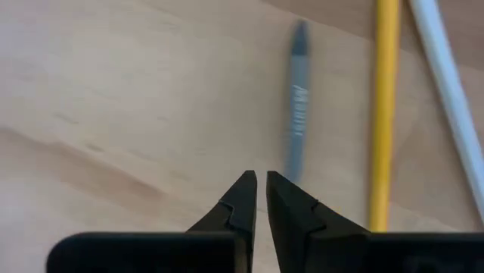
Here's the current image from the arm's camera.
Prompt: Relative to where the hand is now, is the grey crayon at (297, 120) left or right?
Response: Right

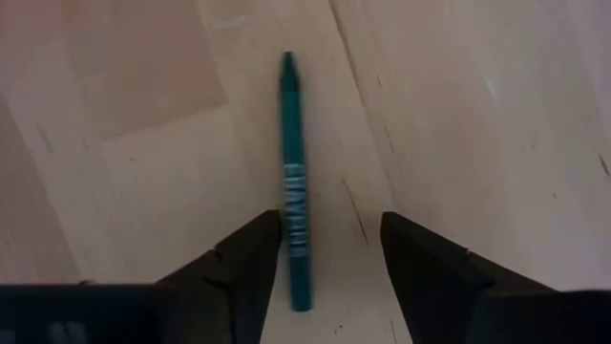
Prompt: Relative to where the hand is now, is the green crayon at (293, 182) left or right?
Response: Left

